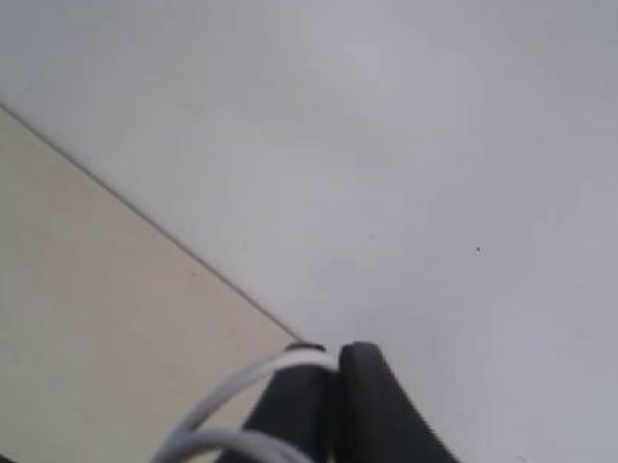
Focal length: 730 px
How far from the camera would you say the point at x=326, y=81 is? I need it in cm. 45.5 centimeters.
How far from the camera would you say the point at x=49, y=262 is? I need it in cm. 56.6 centimeters.
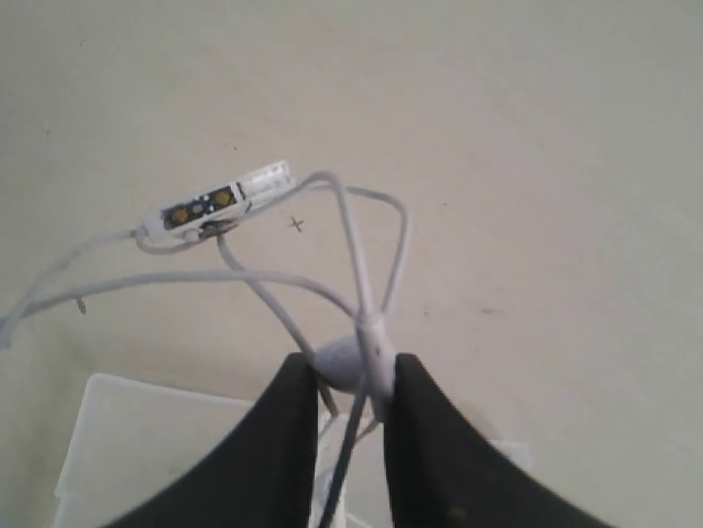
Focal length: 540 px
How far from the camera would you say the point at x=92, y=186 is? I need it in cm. 27.1 centimeters.
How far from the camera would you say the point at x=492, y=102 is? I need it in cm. 33.2 centimeters.
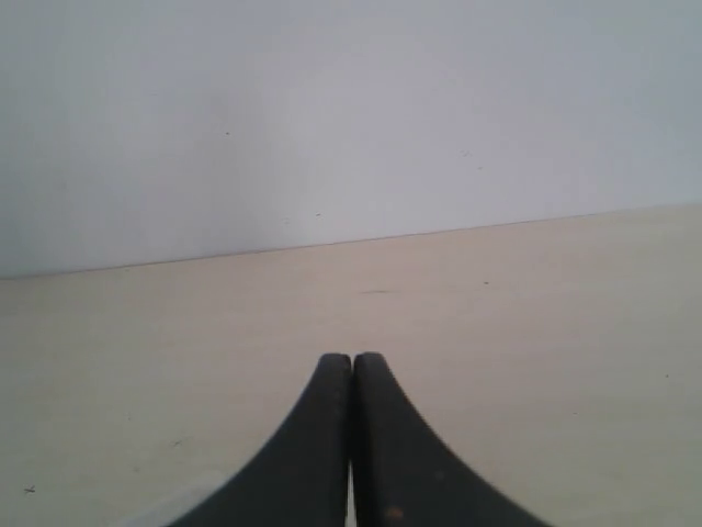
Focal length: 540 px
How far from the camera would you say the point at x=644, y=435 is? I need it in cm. 36.1 centimeters.
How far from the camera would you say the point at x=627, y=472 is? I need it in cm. 33.7 centimeters.
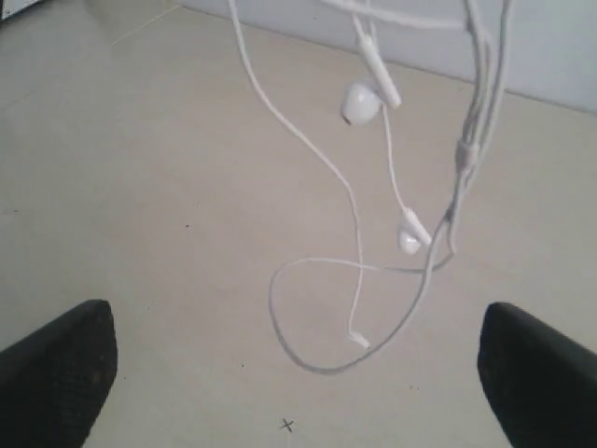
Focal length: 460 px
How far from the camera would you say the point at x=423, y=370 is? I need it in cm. 30.2 centimeters.
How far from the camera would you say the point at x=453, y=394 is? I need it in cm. 28.7 centimeters.
